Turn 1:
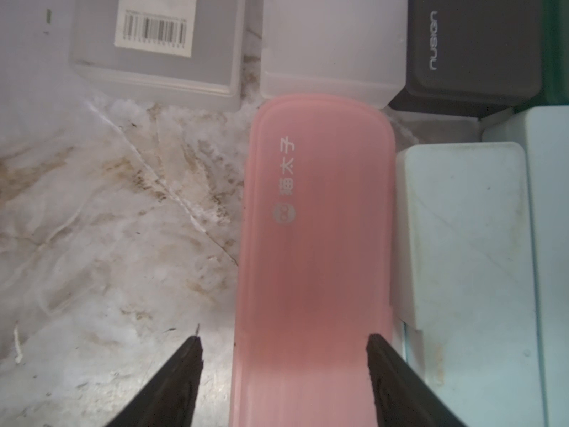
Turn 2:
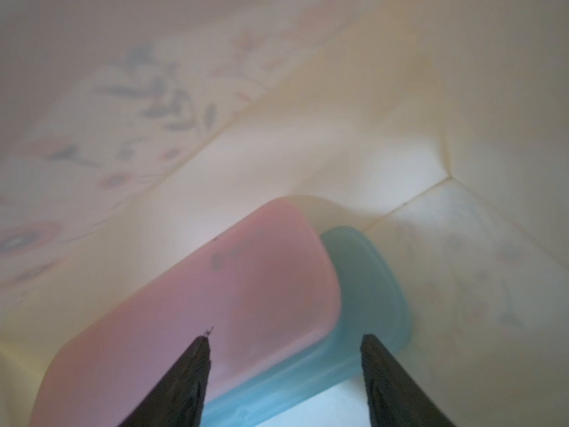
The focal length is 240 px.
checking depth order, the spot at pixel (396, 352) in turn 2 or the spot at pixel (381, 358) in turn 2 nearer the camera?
the spot at pixel (381, 358) in turn 2
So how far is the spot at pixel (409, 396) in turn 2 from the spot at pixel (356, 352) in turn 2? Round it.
about 9 centimetres
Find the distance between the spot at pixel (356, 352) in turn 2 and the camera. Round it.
about 14 centimetres
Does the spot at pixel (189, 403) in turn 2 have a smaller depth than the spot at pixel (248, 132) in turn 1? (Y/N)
Y
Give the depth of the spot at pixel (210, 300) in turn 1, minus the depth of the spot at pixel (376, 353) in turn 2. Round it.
4 centimetres
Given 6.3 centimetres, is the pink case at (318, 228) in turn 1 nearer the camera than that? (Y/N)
N
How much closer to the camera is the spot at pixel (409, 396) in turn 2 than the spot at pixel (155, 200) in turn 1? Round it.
6 centimetres
